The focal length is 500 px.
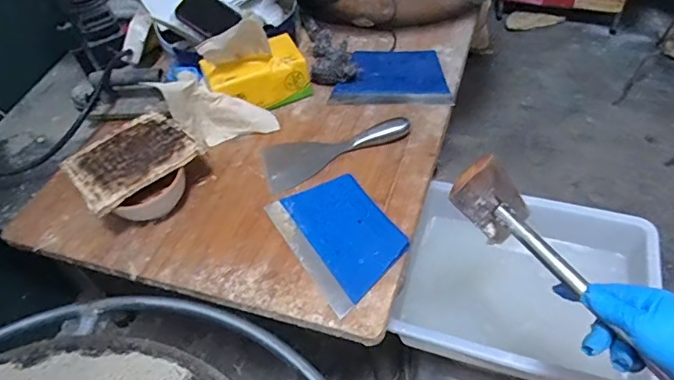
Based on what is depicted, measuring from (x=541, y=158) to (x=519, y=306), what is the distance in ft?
2.568

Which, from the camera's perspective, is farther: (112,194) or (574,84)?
(574,84)

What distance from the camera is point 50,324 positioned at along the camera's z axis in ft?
2.069

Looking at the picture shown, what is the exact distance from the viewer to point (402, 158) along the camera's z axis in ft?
2.343

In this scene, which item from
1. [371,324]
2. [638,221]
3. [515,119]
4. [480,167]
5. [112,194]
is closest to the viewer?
[480,167]

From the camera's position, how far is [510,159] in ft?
4.751

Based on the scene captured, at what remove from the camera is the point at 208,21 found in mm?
889

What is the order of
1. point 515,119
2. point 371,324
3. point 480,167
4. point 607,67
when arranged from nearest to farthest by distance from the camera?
1. point 480,167
2. point 371,324
3. point 515,119
4. point 607,67

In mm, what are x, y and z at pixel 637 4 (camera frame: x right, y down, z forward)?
(1050, -648, 1754)

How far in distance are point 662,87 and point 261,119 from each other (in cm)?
137.6

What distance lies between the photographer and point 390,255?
605 mm

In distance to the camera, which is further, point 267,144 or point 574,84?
point 574,84

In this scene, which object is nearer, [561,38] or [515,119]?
[515,119]

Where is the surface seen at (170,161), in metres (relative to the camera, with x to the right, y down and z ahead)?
(-0.220, -0.038, 0.666)

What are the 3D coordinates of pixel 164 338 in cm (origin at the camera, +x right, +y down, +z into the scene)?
(-37.7, 32.4, 109.9)

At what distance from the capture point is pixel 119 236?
68.1cm

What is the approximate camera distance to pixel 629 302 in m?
0.452

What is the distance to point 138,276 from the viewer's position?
63.9cm

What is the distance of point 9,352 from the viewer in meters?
0.569

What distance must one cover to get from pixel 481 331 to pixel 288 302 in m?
0.343

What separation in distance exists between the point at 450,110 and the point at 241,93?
325 mm

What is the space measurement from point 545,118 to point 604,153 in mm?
199

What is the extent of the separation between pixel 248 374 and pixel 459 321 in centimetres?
55.8
